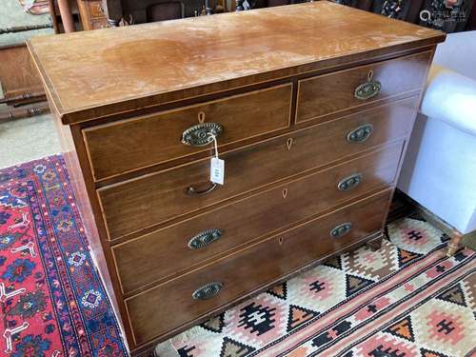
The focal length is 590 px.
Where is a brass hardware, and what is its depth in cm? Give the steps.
Pixel: (201, 134)
Edge pixels: (182, 140), (222, 127)
Size in the image = sqrt((222 - 182)^2 + (140 - 127)^2) = 42 px
Physical size ≈ 9.0 cm
Distance from the camera = focal length * physical size / size in the image = 590 * 9.0 / 42 = 126.4 cm
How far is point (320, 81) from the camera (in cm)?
137.0
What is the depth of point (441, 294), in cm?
176.1
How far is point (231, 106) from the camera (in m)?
1.274
